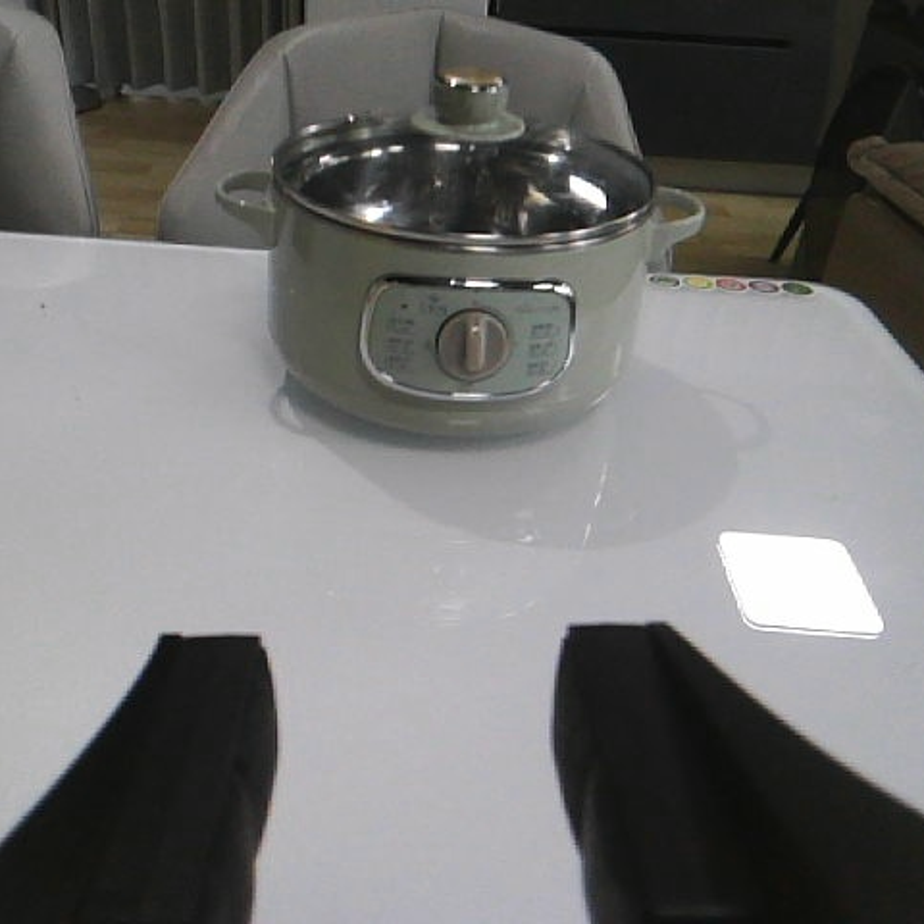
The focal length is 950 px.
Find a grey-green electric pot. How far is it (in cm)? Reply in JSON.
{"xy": [464, 249], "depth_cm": 49.4}
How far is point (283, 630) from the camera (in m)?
0.445
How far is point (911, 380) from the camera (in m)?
0.683
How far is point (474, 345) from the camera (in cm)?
51.4
